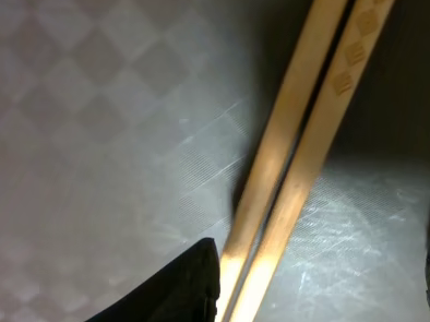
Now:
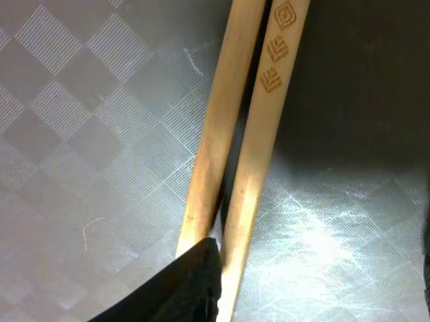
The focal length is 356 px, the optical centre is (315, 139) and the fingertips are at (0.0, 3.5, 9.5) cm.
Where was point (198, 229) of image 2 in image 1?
[252, 219]
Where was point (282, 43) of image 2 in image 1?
[360, 48]
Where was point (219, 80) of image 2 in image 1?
[292, 80]
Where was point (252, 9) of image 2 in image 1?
[333, 13]
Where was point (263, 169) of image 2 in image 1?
[316, 168]
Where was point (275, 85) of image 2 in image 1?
[345, 88]
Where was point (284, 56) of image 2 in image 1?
[360, 61]
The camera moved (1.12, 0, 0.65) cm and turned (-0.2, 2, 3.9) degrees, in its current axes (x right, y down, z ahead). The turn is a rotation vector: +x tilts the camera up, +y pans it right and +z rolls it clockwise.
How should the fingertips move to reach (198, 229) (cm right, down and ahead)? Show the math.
In image 1: (252, 219)
Lens distortion: small
Without the rotation = (252, 219) rotated by (0.2, -2, -3.9) degrees = (245, 223)
Shift in x = 245 - 198 = 47 px
Pixels from centre = 245 - 315 = -70 px
Depth = (focal length * move right - pixels from centre * move ahead) / shift = (356 * 1.12 - (-70) * 0.65) / 47 = (398.72 - (-45.5)) / 47 = 444.22 / 47 = 9.5 cm
Right of the camera = (x - centre x) * depth / focal length = (198 - 315) * 9.5 / 356 = -3.1 cm
Down from the camera = (y - centre y) * depth / focal length = (229 - 139) * 9.5 / 356 = 2.4 cm
Offset = (right, down, depth) - fingertips = (-3.1, 2.4, 9.5) - (0.0, 3.5, 9.5) = (-3.1, -1.1, 0.0) cm
Would closing now pinch that exact spot? maybe
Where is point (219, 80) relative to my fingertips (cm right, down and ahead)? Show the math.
In image 1: (292, 80)
Lens distortion: small
Without the rotation = (292, 80) rotated by (0.2, -2, -3.9) degrees = (275, 81)
Shift in x = 275 - 219 = 56 px
Pixels from centre = 275 - 315 = -40 px
Depth = (focal length * move right - pixels from centre * move ahead) / shift = (356 * 1.12 - (-40) * 0.65) / 56 = (398.72 - (-26)) / 56 = 424.72 / 56 = 7.6 cm
Right of the camera = (x - centre x) * depth / focal length = (219 - 315) * 7.6 / 356 = -2.0 cm
Down from the camera = (y - centre y) * depth / focal length = (80 - 139) * 7.6 / 356 = -1.3 cm
Offset = (right, down, depth) - fingertips = (-2.0, -1.3, 7.6) - (0.0, 3.5, 9.5) = (-2.0, -4.8, -1.9) cm
Would closing now pinch that exact spot? no
